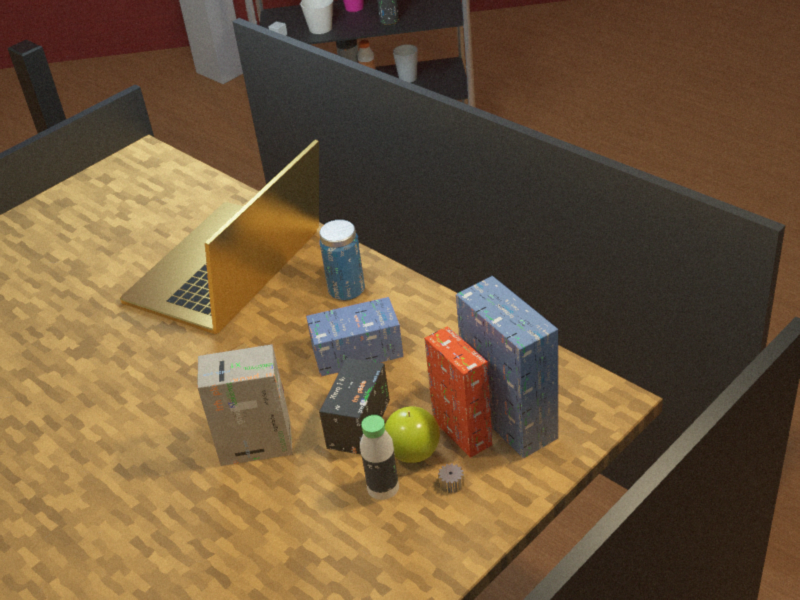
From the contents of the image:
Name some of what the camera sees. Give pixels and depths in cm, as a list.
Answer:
- box (355, 335): 168.9 cm

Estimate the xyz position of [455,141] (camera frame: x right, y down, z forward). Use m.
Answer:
(0.107, -0.304, 2.102)

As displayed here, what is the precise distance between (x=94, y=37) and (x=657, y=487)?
3424 millimetres

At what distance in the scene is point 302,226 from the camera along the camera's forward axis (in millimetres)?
1958

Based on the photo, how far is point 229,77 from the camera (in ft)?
12.693

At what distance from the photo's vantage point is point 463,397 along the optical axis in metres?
1.493

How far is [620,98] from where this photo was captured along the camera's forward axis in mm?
3533

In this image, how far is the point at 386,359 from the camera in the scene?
173.6 cm

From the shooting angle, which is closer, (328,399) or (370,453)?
(370,453)

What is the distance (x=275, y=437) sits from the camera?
1576mm

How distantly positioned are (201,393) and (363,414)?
229 millimetres

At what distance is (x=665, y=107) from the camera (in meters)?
3.465

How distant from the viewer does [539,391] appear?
1.492 meters

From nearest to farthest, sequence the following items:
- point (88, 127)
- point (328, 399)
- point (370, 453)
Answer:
point (370, 453), point (328, 399), point (88, 127)

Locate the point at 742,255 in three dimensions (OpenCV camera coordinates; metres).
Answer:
(0.546, -0.071, 1.747)

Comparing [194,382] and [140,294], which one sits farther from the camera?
[140,294]

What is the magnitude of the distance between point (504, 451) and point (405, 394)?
0.630 ft

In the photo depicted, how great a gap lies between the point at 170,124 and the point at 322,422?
2344 millimetres
